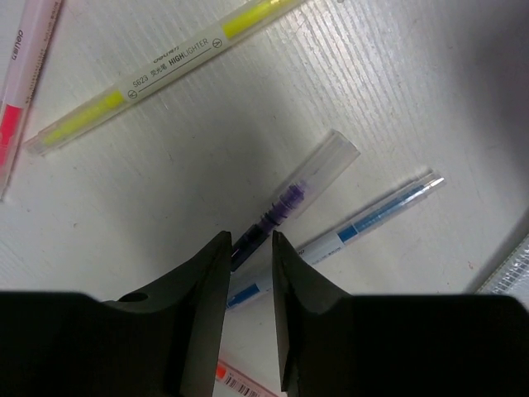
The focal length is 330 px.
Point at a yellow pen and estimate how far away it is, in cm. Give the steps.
Position in the image: (190, 54)
Opposite edges: (155, 58), (169, 82)
Size in pixels = sqrt((169 - 155)**2 + (82 - 58)**2) = 28 px
Real size ~ 1.1 cm
Depth = focal length * real size / size in pixels = 330 * 1.1 / 28 = 13.0 cm
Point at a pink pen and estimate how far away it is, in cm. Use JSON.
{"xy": [39, 16], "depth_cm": 12.5}
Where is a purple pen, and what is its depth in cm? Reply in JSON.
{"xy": [335, 155], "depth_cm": 14.3}
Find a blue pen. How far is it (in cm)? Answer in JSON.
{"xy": [360, 223], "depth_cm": 15.6}
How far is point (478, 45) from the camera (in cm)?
12.8
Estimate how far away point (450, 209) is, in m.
0.154
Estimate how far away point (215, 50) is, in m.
0.130
